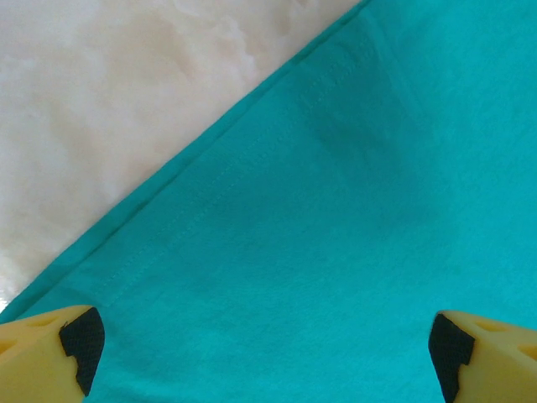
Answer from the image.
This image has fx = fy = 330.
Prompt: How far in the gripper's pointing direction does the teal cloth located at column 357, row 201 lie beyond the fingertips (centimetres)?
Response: I'd say 6.8 cm.

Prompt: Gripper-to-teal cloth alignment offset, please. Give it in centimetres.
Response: Move the gripper 4.2 cm right and 0.6 cm up.

